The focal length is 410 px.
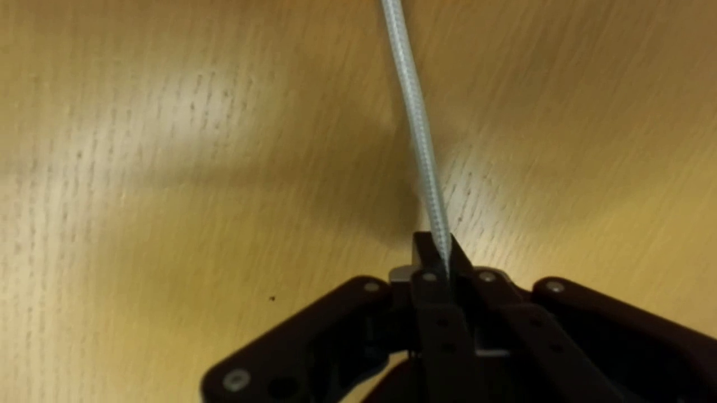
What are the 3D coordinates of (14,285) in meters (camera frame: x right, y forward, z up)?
(-0.138, 0.165, -0.033)

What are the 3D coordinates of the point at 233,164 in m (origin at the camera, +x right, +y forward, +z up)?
(-0.050, 0.162, 0.016)

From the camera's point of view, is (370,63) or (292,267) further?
(292,267)

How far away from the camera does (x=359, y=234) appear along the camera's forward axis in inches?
7.15

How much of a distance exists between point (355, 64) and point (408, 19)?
2.5 centimetres

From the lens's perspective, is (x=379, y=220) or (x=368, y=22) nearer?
(x=368, y=22)

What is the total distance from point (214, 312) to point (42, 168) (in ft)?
0.285

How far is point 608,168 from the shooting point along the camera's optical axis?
0.619 feet

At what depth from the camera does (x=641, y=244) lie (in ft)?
0.681

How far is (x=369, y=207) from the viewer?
178 mm

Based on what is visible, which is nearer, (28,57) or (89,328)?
(28,57)

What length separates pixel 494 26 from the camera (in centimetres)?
15.8

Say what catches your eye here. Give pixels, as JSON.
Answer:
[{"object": "thin white rope", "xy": [417, 117]}]

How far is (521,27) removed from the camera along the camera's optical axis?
0.524 feet

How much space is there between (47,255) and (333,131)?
12.4cm

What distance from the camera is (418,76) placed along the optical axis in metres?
0.161

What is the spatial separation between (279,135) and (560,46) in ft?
0.386

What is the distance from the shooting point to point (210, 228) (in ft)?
0.559
